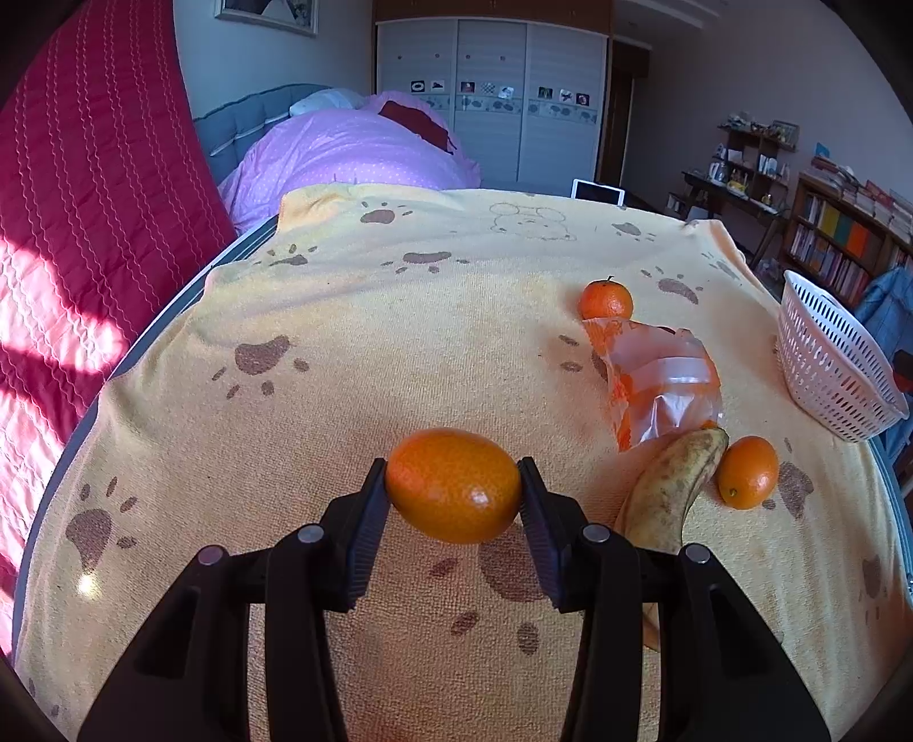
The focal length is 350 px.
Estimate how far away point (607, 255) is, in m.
0.33
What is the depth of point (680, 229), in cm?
42.0
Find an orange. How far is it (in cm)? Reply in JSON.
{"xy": [451, 483], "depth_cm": 9.8}
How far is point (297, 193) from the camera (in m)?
0.38
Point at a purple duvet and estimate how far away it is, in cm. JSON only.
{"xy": [331, 145], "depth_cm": 93.4}
